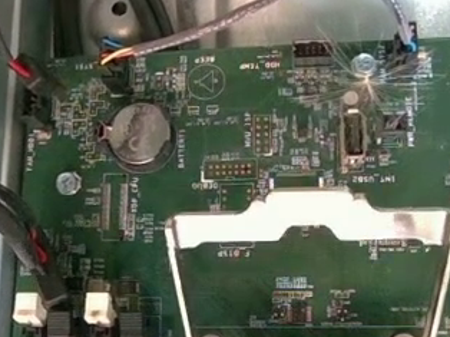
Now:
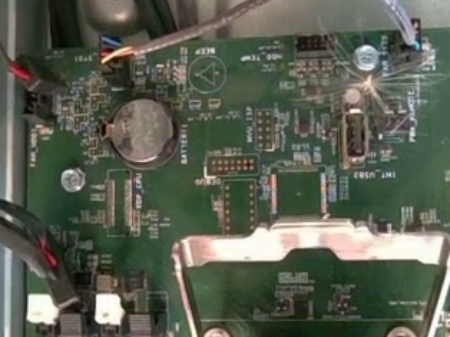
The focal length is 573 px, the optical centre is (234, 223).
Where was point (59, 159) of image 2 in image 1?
[56, 164]
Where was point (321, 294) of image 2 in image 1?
[320, 300]
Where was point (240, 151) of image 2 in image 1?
[237, 155]
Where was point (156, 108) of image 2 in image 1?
[154, 111]
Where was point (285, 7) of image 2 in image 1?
[284, 23]
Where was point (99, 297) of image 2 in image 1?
[89, 295]
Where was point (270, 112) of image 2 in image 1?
[268, 118]
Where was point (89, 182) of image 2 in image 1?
[85, 186]
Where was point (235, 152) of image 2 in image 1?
[233, 157]
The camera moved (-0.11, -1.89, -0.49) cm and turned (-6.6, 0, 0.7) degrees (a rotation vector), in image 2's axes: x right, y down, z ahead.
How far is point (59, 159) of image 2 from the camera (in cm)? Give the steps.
Match in image 1: (56, 164)
Lens distortion: small
Corrected for the turn = (56, 164) rotated by (6.6, 0, -0.7) degrees = (52, 98)
Disparity in y = 98 - 159 = -61 px
Pixels from centre = 98 - 223 = -125 px
Depth = (focal length · move down - pixels from centre · move ahead) / disparity = (573 · (-1.89) - (-125) · (-0.49)) / (-61) = (-1082.97 - 61.25) / (-61) = -1144.22 / (-61) = 18.8 cm
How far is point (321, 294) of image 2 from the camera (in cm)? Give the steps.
Match in image 1: (320, 300)
Lens distortion: small
Corrected for the turn = (320, 300) rotated by (6.6, 0, -0.7) degrees = (320, 232)
Disparity in y = 232 - 294 = -62 px
Pixels from centre = 232 - 223 = 9 px
Depth = (focal length · move down - pixels from centre · move ahead) / disparity = (573 · (-1.89) - 9 · (-0.49)) / (-62) = (-1082.97 - (-4.41)) / (-62) = -1078.56 / (-62) = 17.4 cm
